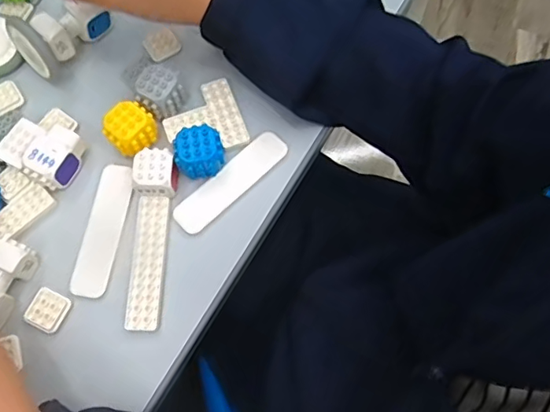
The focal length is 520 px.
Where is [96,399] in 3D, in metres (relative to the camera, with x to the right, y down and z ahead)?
(-0.126, 0.137, 0.364)

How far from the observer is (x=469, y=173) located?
15.46 inches

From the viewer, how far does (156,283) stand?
1.278ft

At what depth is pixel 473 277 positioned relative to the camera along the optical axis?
12.69 inches

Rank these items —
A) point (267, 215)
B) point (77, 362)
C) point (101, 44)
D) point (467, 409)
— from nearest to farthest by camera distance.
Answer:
point (467, 409)
point (77, 362)
point (267, 215)
point (101, 44)

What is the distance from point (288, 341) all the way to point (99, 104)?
0.868 ft

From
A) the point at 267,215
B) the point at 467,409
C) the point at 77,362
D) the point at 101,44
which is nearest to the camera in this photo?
the point at 467,409

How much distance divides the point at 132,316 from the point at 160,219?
7.6 cm

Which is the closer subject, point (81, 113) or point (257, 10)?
point (257, 10)

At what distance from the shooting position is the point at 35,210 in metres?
0.407

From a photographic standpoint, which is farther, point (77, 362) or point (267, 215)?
point (267, 215)

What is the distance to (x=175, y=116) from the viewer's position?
431mm

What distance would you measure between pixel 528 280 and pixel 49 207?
1.133 ft

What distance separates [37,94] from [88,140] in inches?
2.59

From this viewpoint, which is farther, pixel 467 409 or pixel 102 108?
pixel 102 108

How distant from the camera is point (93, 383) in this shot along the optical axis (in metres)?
0.368

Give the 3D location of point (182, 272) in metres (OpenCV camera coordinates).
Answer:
(-0.071, 0.050, 0.393)

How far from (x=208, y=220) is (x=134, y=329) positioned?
98mm

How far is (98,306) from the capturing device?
0.387 metres

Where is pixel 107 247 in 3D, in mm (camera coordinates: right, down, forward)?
(-130, 32, 400)

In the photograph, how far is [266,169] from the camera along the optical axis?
1.393 ft

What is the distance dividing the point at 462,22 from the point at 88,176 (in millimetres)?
1217

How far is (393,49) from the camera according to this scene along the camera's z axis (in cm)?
40.5
